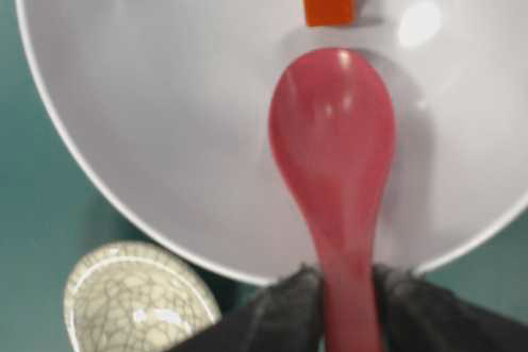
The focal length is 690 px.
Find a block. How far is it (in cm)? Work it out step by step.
Pixel: (328, 2)
Opposite edges: (303, 5), (355, 3)
Size in pixels = √((355 - 303)² + (5 - 3)²) = 52 px
Real size ≈ 1.6 cm
Distance = focal length · real size / size in pixels = 690 · 1.6 / 52 = 21.2 cm
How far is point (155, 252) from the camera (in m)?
0.25
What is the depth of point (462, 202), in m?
0.20
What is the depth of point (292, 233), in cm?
21.0
